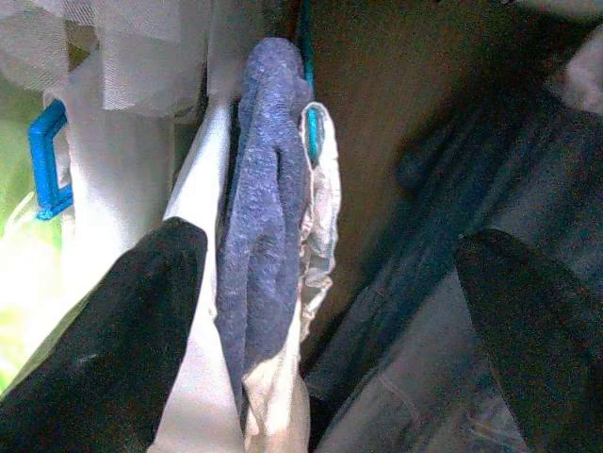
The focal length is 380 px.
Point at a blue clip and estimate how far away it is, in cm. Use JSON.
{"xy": [47, 160], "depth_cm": 16.9}
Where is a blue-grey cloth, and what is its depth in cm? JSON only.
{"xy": [268, 170], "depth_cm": 13.1}
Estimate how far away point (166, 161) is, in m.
0.287
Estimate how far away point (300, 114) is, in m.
0.158
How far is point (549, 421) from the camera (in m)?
0.068
